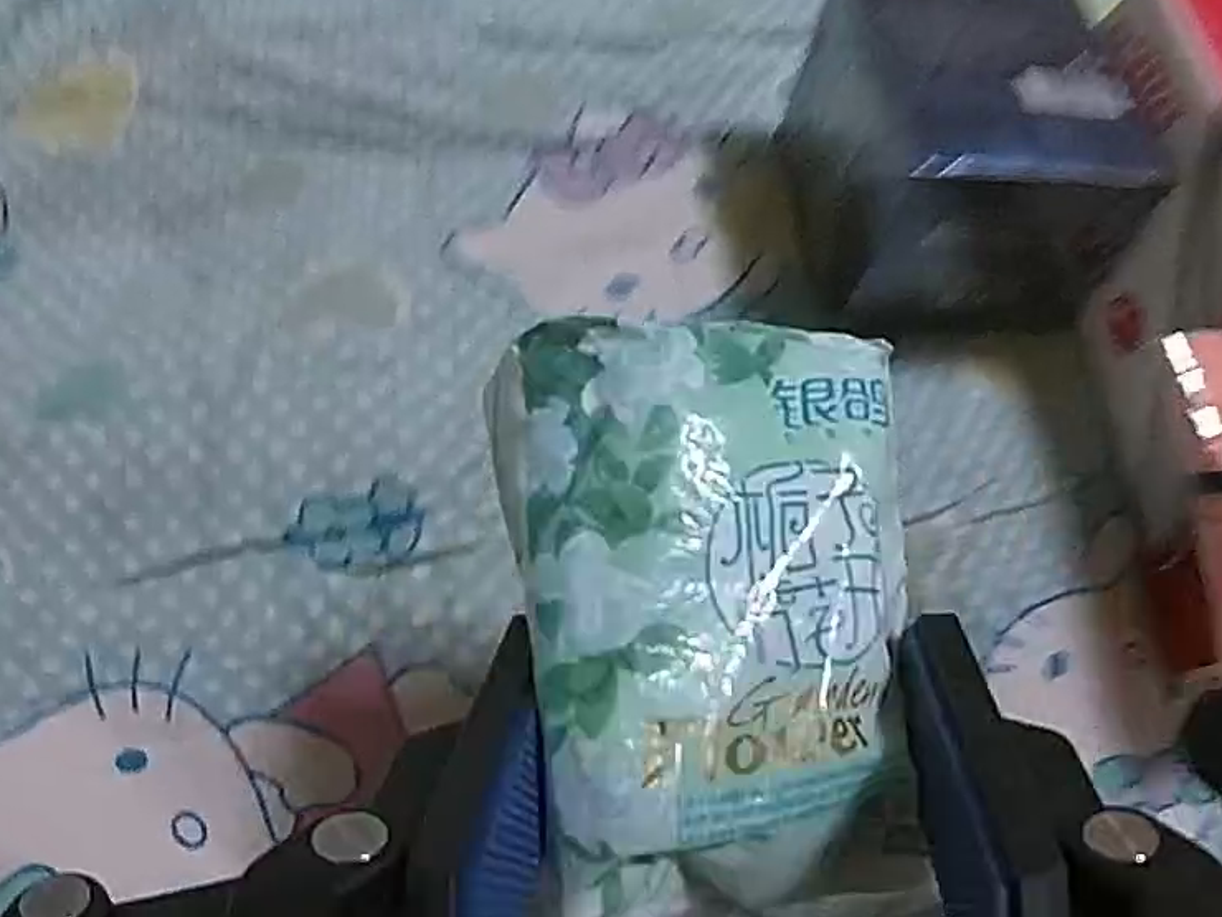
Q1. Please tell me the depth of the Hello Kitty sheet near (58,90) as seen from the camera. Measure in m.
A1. Depth: 0.214m.

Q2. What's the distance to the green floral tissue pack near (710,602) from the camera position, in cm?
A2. Close to 10.6cm.

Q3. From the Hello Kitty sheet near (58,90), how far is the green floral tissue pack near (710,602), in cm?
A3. Roughly 23.0cm in a straight line.

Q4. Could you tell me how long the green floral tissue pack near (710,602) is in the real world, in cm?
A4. I'd guess 6.7cm.

